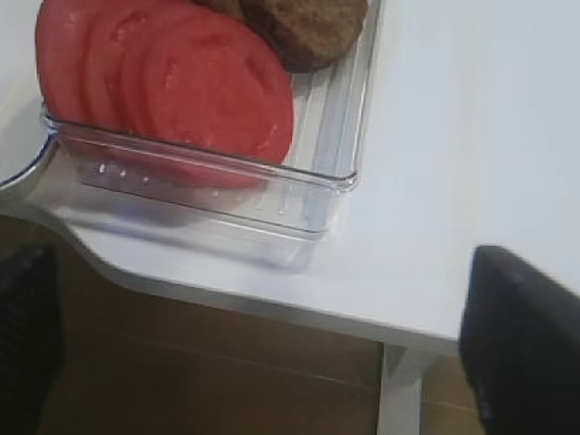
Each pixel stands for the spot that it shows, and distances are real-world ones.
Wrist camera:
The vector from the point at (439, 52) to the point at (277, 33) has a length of 11.3 centimeters.
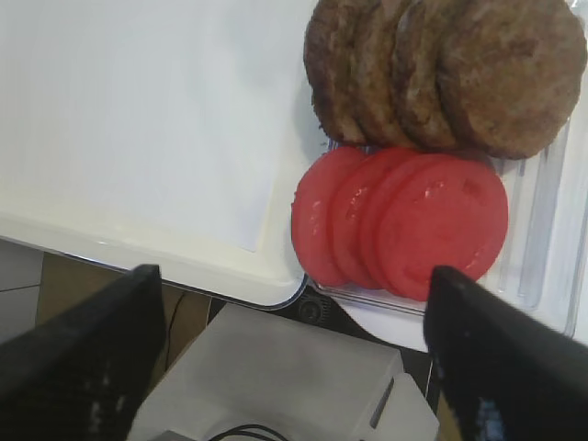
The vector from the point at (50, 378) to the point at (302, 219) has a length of 17.1 centimeters.
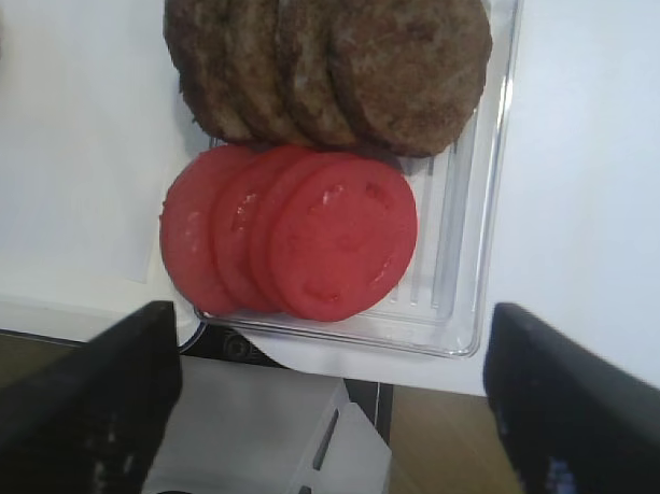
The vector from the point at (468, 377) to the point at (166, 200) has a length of 18.1 centimeters.
